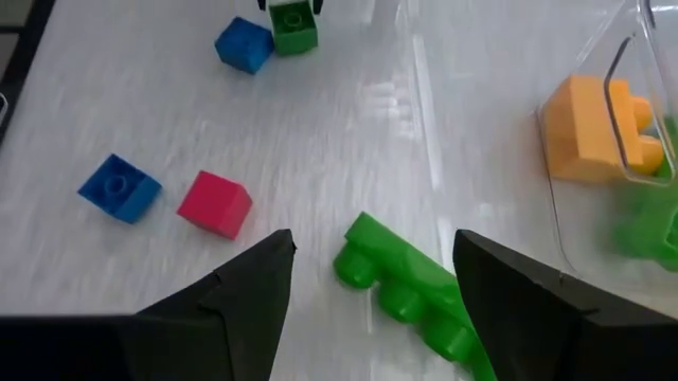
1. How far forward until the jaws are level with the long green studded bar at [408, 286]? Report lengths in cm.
6.3 cm
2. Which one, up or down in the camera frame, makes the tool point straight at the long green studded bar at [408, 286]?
down
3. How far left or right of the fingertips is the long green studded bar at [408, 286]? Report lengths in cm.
right 2.7 cm
